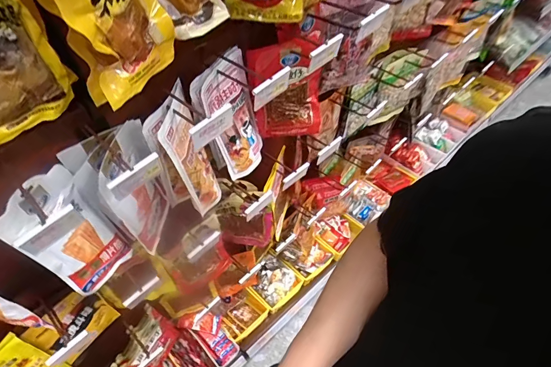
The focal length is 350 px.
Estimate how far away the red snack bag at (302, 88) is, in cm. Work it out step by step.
Edge pixels: (293, 38), (293, 136)
Actual size: about 21.7 cm
Size in pixels = 136 - 38 = 98 px
Depth = focal length * actual size / size in pixels = 350 * 21.7 / 98 = 77.5 cm
